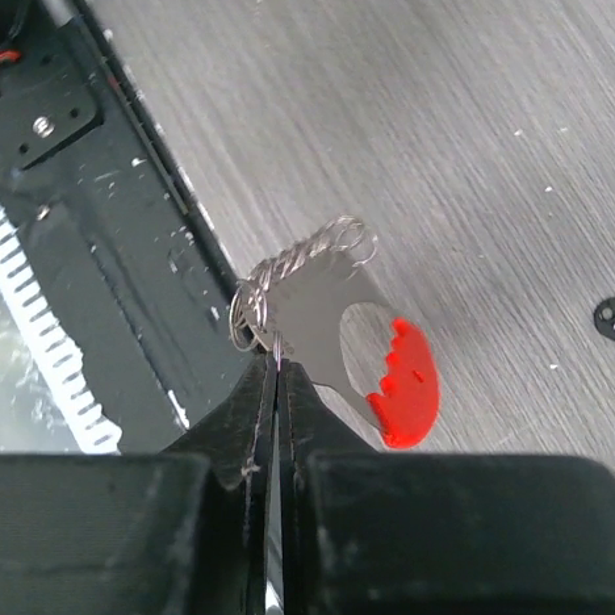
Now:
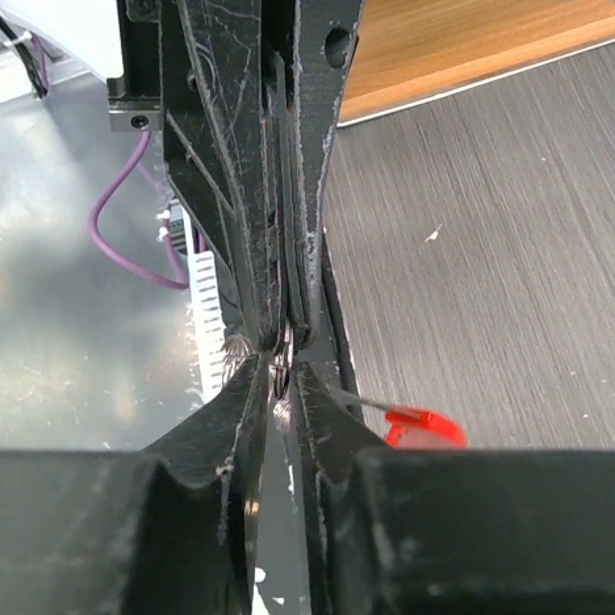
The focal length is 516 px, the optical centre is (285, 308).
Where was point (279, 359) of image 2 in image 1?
moved
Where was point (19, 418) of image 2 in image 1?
out of view
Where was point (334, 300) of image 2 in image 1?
[156, 137]
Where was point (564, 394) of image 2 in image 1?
[512, 168]
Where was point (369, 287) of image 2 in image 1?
[198, 100]
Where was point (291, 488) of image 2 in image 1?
[178, 420]
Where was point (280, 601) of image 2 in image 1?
hidden
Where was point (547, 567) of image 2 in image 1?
on the gripper
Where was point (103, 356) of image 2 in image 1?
out of view
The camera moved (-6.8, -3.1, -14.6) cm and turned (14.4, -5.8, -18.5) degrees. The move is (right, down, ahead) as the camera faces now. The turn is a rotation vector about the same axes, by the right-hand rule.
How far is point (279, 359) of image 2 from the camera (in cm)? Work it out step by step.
Same point in image 1: it moved, so can't triangulate
Estimated depth: about 14.5 cm
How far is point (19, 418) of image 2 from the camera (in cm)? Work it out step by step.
Same point in image 1: out of view, so can't triangulate
Estimated depth: about 51.2 cm
